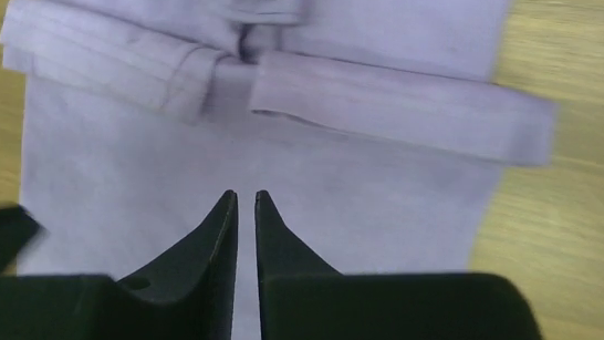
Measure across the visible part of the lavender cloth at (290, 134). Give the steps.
Actual size ≈ 27.4 cm
Edge pixels: (24, 134), (551, 134)
Apparent size = 551 - 24 = 527 px
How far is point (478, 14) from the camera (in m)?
0.177
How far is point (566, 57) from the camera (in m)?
0.171
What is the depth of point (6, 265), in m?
0.185
